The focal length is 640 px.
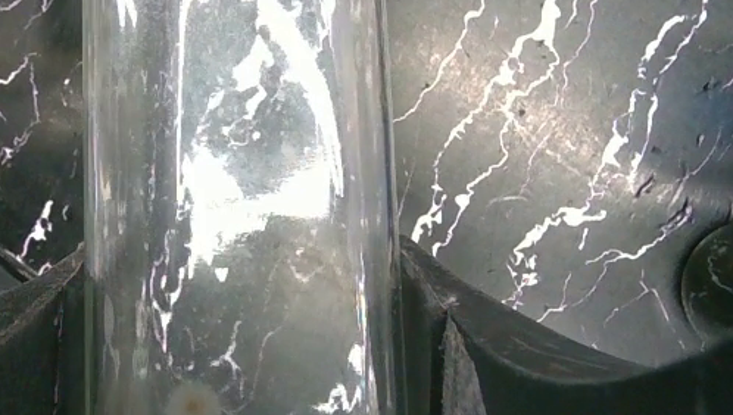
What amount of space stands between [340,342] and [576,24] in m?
0.271

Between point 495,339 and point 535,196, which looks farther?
point 535,196

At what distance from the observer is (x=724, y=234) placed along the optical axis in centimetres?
31.6

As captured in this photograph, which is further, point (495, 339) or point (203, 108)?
point (203, 108)

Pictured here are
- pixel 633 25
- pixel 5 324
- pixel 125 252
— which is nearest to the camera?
pixel 5 324

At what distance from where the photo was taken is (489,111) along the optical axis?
1.130 feet

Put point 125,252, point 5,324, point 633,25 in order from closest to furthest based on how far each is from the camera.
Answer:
point 5,324, point 125,252, point 633,25

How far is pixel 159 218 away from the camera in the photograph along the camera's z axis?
0.117 meters

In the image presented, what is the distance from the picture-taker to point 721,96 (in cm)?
33.3

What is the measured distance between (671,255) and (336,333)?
272 millimetres

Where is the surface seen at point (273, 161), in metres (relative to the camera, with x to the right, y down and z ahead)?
(-0.018, -0.009, 0.120)

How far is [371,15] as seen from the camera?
0.131 m

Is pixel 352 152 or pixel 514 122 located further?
pixel 514 122

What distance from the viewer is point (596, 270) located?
346 millimetres

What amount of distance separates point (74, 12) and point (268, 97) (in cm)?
30.5

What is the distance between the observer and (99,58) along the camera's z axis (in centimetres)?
12.2

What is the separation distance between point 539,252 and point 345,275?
0.804ft

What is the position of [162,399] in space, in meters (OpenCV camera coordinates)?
(-0.037, 0.035, 0.114)

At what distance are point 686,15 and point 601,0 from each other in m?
0.041

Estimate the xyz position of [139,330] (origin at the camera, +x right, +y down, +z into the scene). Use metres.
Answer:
(-0.042, 0.023, 0.115)

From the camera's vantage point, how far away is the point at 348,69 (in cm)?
12.4

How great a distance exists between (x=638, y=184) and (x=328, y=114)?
0.857 feet

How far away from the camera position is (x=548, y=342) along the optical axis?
0.289ft
